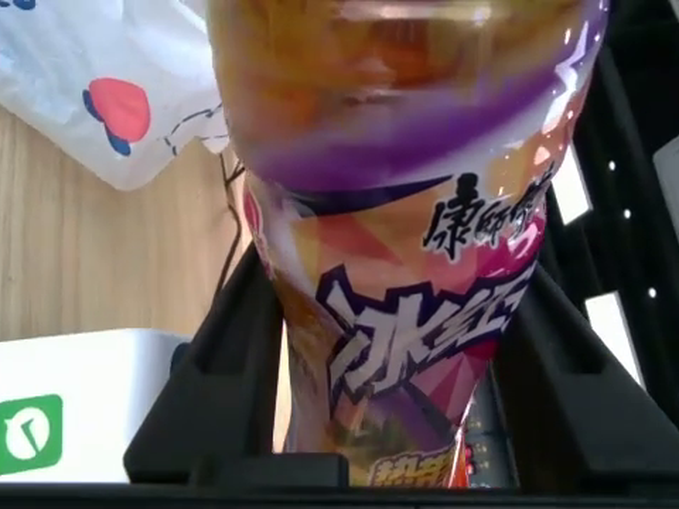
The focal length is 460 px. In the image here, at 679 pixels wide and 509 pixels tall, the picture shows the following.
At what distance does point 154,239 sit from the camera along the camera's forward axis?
296 millimetres

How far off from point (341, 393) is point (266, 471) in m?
0.03

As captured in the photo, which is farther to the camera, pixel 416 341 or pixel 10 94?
pixel 10 94

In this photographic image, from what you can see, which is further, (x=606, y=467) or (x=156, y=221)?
(x=156, y=221)

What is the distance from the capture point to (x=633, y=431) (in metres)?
0.07

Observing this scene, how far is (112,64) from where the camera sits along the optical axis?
0.18 m

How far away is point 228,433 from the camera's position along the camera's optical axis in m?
0.07

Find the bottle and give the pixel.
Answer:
(409, 242)

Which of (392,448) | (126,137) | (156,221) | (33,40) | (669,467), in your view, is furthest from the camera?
(156,221)

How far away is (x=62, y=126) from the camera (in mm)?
179

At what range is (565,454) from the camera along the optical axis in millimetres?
69

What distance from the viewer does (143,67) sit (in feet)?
0.62

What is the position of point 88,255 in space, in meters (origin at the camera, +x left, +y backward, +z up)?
(0.117, -0.217, 0.000)

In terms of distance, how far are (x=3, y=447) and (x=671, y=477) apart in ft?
0.47

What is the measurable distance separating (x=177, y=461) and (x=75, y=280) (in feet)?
0.55

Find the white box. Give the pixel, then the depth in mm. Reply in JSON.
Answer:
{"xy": [41, 423], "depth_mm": 119}

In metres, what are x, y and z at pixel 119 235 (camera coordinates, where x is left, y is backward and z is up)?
(0.118, -0.250, 0.010)

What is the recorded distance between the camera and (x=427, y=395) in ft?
0.29

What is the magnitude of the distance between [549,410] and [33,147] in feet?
0.68
